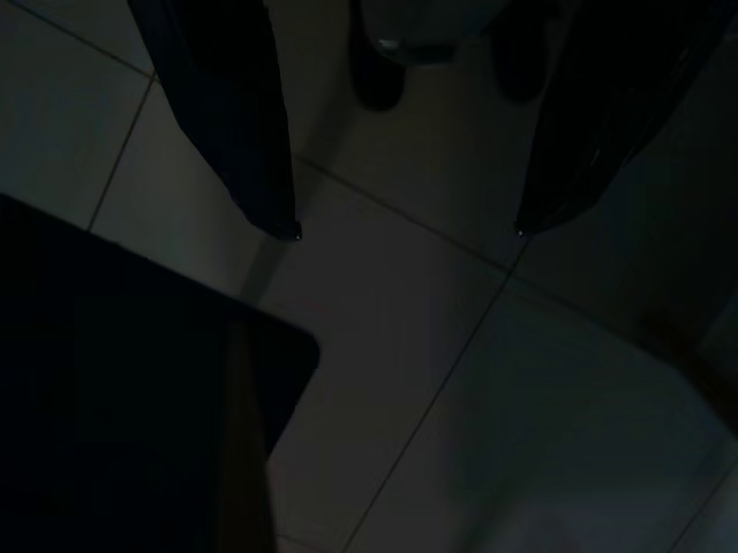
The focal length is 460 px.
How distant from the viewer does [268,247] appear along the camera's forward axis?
2.263 feet

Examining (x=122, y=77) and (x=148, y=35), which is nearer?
(x=148, y=35)

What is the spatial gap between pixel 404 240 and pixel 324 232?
0.123 m

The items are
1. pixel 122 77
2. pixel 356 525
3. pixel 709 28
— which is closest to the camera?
pixel 709 28

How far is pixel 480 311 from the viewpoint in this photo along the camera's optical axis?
2.484 feet

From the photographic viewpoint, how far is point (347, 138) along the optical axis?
655 millimetres

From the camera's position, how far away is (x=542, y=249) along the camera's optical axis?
0.740 m

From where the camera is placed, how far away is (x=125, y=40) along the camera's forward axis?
604 mm

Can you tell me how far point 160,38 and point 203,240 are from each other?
2.145 feet

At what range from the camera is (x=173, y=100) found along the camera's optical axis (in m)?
0.072

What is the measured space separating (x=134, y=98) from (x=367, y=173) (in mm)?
337

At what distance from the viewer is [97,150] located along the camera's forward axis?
63.8 centimetres

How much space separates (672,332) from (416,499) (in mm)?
538

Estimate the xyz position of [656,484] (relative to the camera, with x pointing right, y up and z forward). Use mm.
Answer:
(575, -402, 905)

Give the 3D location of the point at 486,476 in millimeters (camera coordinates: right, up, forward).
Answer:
(218, -361, 851)

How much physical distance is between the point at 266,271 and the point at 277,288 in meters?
0.031

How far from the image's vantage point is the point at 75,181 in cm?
64.5

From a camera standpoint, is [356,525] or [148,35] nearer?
[148,35]

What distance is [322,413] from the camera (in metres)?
0.776

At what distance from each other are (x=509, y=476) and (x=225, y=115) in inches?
36.30

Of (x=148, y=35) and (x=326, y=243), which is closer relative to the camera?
(x=148, y=35)

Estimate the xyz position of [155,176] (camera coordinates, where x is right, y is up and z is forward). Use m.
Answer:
(-0.306, 0.153, 0.650)

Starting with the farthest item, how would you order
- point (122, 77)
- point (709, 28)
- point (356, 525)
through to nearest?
1. point (356, 525)
2. point (122, 77)
3. point (709, 28)
